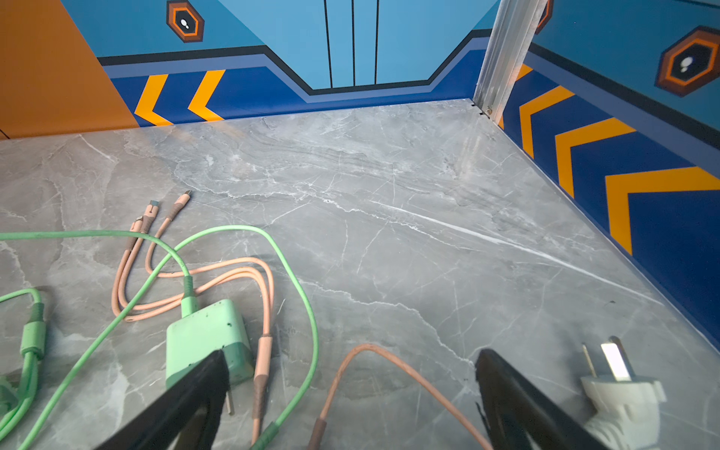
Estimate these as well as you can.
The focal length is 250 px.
State how much farther from the camera the spot at (247, 65) is than the spot at (617, 174). Don't use digits.
Four inches.
How far back from the lens is the spot at (574, 287)? Don't use digits.
Eight inches.
Which lies at a shorter distance from the camera: the spot at (417, 425) or the spot at (621, 135)?
The spot at (417, 425).
Does the spot at (336, 145) or the spot at (377, 46) sit farther from the camera?
The spot at (377, 46).
How far apart, point to point, are the spot at (417, 425) and the spot at (617, 174)? Don't use digits.
Twelve inches.
Any idea how far the spot at (377, 46) is from the spot at (621, 135)? Don't use digits.
Twelve inches.
dist the spot at (574, 287) to the spot at (247, 65)? Don't use digits.
Eighteen inches.
